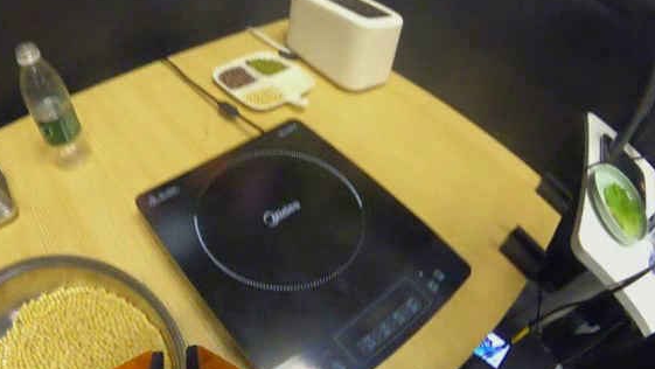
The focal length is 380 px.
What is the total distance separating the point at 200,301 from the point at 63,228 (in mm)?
199

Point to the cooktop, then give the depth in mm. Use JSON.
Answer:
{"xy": [305, 245], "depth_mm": 365}

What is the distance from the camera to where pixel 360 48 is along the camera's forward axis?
553mm

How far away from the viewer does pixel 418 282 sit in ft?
1.179

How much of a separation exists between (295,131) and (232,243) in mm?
194

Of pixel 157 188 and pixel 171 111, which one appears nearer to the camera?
pixel 157 188

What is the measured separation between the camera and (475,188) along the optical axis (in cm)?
52.8

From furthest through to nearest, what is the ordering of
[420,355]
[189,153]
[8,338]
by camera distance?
[189,153] → [420,355] → [8,338]

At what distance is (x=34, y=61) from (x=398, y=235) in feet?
1.525

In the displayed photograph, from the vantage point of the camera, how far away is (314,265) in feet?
1.156

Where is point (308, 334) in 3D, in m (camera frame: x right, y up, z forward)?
(-0.006, -0.146, 0.306)

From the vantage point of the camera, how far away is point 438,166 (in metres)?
0.541

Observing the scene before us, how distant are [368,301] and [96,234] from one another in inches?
12.24

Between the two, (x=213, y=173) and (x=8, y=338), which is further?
(x=213, y=173)

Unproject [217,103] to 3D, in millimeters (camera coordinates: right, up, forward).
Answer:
(-164, 143, 546)

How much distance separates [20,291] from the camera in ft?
0.823

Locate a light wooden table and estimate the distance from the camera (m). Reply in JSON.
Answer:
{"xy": [112, 146], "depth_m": 0.465}

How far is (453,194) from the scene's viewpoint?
0.510 m

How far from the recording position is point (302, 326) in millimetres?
310
